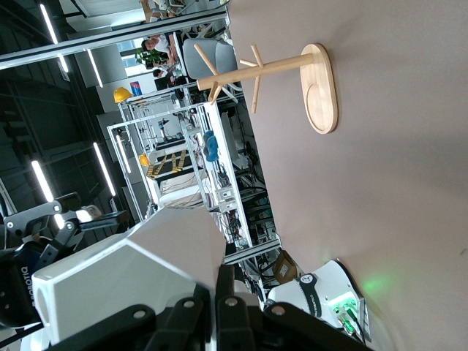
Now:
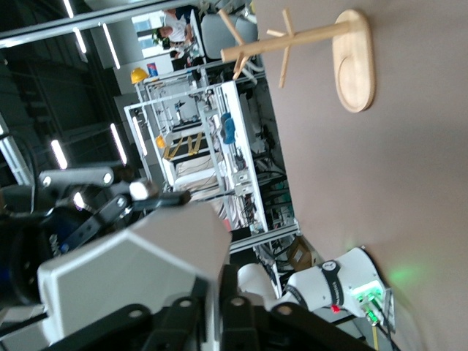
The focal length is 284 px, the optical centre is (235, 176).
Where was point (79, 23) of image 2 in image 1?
[63, 49]
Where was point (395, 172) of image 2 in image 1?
[359, 188]
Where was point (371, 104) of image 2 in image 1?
[336, 127]
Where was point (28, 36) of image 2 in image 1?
[10, 62]
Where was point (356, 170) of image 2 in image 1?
[327, 186]
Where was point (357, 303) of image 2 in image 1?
[334, 314]
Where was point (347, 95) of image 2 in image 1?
[315, 118]
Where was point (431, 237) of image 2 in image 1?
[393, 248]
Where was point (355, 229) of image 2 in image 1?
[330, 242]
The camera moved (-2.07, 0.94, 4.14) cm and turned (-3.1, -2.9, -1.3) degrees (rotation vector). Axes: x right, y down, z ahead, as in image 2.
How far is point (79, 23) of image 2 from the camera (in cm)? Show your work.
In image 1: (63, 49)
Lens distortion: small
Corrected for the turn = (63, 49) rotated by (3.1, 2.9, 1.3) degrees = (81, 30)
Parallax in y = 30 - 23 = 7 px, too small to triangulate
Depth by eye ≈ 110.1 cm
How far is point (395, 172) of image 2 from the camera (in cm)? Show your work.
In image 1: (359, 188)
Lens distortion: small
Corrected for the turn = (359, 188) rotated by (3.1, 2.9, 1.3) degrees = (376, 176)
Parallax in x = 376 - 395 = -19 px
Pixels from centre = 376 - 235 = 141 px
Depth = (focal length · move right - pixels from centre · move ahead) / parallax = (284 · (-2.07) - 141 · 4.14) / (-19) = (-587.88 - 583.74) / (-19) = -1171.62 / (-19) = 61.7 cm
